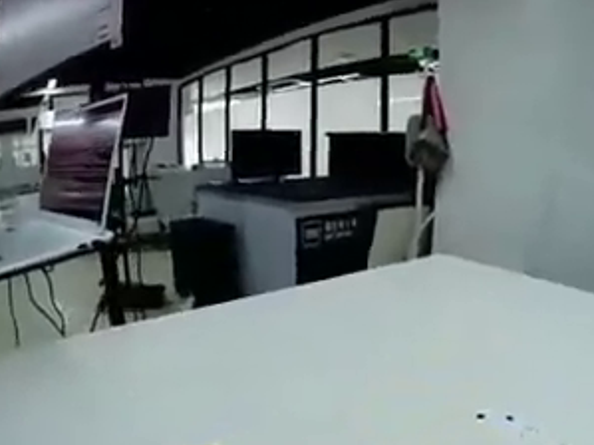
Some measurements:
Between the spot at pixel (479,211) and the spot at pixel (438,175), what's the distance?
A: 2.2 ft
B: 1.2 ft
B

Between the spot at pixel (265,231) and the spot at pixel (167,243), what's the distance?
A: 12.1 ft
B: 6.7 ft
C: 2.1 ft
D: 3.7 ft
B

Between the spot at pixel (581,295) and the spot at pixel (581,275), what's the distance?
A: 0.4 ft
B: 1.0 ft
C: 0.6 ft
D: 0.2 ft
C

